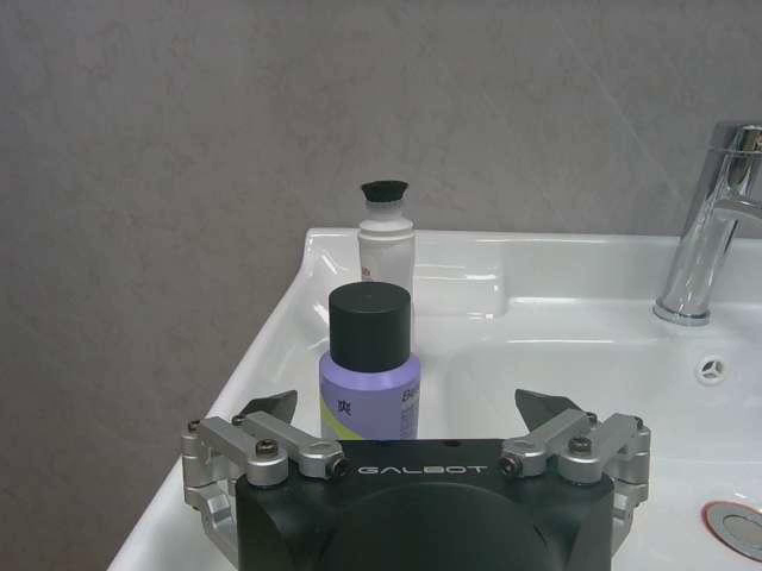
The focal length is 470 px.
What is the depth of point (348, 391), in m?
0.18
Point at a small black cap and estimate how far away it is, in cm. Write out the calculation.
Pixel: (385, 192)
Edges: (362, 190), (404, 190)
Size in the image = 404 - 362 = 42 px
Physical size ≈ 2.8 cm
Distance = focal length × physical size / size in the image = 470 × 2.8 / 42 = 31.3 cm
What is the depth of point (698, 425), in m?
0.45
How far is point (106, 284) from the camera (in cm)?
57.3
